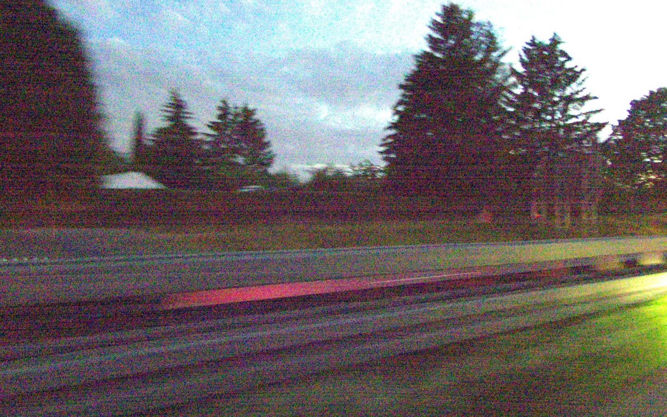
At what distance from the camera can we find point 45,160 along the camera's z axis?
1667cm

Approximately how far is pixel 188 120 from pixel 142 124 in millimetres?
4848

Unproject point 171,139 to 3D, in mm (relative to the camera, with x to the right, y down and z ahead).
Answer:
(-13656, -5583, 32722)

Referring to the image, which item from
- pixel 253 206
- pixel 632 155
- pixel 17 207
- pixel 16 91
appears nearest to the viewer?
pixel 16 91

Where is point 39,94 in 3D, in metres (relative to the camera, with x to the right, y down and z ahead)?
(-11.06, -4.11, 14.42)

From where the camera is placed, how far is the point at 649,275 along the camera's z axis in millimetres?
5128

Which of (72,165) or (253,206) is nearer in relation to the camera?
(72,165)

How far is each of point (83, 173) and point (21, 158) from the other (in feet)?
7.43

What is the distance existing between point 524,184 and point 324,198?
2441 centimetres

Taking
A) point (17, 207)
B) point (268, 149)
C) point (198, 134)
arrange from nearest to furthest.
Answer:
point (17, 207), point (198, 134), point (268, 149)

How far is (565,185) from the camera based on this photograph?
28.5 metres

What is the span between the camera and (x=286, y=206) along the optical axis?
23691 mm

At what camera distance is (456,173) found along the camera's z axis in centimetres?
3144

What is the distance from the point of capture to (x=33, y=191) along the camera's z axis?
1670 centimetres

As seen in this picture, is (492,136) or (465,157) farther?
(492,136)

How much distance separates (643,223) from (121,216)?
43.0 meters

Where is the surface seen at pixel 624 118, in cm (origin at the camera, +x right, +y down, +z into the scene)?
(3094, -924, 4255)

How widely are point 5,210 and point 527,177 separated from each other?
140 feet

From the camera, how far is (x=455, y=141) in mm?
31374

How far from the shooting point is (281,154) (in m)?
54.7

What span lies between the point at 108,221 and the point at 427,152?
23205 mm

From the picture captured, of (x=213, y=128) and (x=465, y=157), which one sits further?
(x=213, y=128)

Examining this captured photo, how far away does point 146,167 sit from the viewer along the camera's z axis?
29238mm
